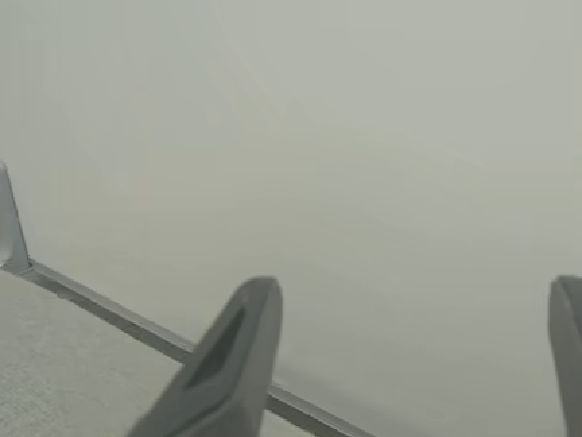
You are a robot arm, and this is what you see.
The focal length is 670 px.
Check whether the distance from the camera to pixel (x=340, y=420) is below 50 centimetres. No.
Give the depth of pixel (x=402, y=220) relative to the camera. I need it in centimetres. 62.7 centimetres.
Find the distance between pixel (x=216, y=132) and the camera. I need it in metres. 0.779 metres.
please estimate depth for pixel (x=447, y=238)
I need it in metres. 0.596 metres.
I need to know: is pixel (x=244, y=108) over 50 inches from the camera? No.
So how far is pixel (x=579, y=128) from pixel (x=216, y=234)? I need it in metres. 0.489 metres.
